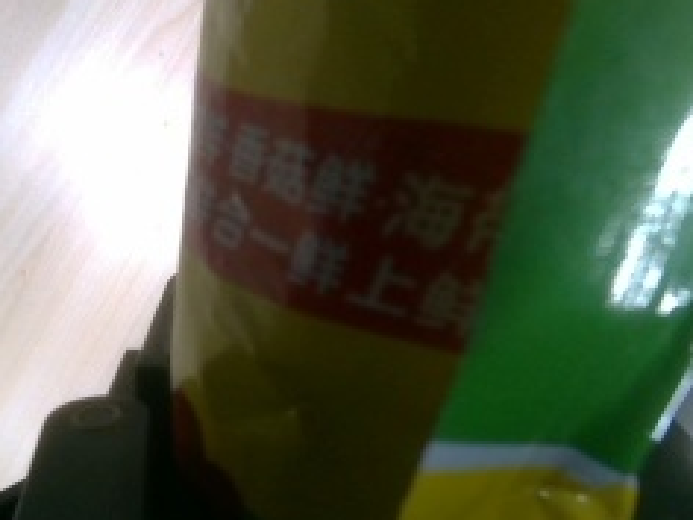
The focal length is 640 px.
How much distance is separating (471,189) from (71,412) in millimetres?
54

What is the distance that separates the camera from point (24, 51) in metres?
0.226

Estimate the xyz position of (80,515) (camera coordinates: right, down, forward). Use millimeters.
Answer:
(-25, 24, 58)

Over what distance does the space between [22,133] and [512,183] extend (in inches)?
9.70

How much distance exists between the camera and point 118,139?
30.9 centimetres

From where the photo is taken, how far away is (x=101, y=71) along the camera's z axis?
0.273 m

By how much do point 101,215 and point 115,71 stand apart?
0.080 m

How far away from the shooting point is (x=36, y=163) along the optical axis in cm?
26.1

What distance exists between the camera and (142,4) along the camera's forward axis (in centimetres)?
27.5

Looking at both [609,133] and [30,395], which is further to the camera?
[30,395]

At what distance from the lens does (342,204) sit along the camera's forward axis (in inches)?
2.04

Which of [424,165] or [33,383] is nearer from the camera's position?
[424,165]

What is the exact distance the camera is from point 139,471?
6.4 cm

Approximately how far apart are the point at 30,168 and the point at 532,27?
260 mm

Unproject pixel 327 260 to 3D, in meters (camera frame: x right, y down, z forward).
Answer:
(-0.002, 0.000, 0.053)

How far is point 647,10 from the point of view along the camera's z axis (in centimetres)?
4.7

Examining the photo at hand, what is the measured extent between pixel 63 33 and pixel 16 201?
0.242ft

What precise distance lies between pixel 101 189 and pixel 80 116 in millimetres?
50

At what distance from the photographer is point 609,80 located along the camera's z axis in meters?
0.048

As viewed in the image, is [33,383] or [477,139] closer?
[477,139]

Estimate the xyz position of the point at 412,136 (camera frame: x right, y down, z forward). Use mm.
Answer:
(5, -9, 49)
